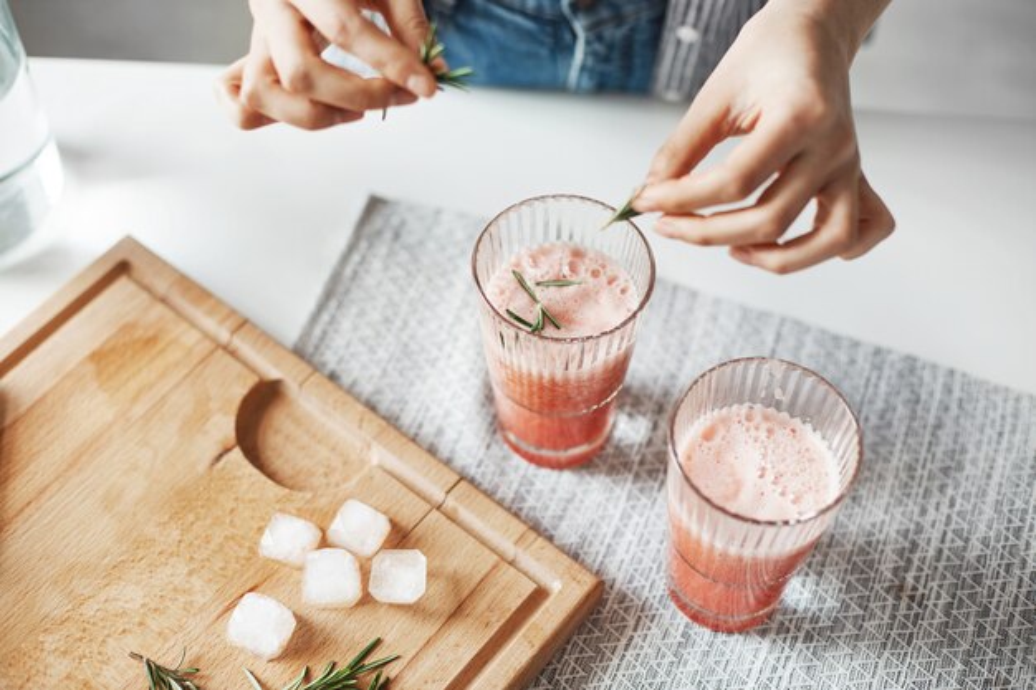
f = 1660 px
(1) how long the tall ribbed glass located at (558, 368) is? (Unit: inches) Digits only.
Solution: 5.0
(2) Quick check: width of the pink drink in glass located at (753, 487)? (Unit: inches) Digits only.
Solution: 2.9
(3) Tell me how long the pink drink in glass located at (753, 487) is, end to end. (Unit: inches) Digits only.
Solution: 4.7
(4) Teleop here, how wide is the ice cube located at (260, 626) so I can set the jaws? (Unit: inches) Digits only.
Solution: 1.1
